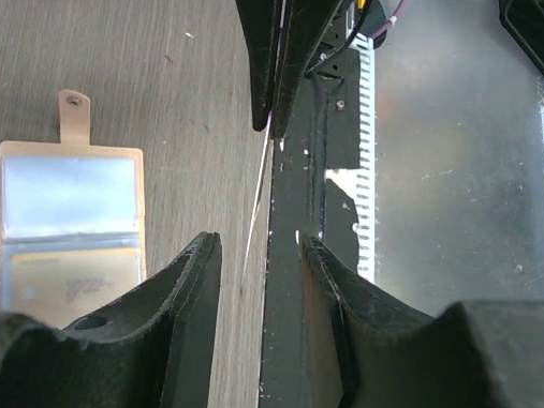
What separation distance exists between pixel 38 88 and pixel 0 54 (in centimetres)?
3.6

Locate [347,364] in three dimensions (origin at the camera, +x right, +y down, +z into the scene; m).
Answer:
(0.011, 0.024, 0.063)

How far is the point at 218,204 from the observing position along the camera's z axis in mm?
380

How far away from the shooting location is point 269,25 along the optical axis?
0.132m

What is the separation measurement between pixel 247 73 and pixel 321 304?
1.194 feet

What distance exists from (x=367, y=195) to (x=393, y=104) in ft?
0.413

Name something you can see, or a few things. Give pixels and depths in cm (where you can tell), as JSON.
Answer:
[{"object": "thin card", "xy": [259, 193]}, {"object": "holder", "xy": [69, 221], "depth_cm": 31.5}]

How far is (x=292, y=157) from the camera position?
42.5 cm

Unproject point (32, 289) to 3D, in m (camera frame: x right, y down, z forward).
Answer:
(-0.169, 0.061, 0.296)

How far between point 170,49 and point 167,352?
0.364 m

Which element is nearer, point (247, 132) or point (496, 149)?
point (247, 132)

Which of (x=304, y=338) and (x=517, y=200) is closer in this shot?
(x=304, y=338)

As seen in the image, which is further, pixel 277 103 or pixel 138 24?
pixel 138 24

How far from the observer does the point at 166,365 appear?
2.60 inches

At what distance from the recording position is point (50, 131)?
0.324m

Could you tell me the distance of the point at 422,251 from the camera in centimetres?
48.6

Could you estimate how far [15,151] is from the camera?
30.7cm

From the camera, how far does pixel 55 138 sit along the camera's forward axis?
0.324 m
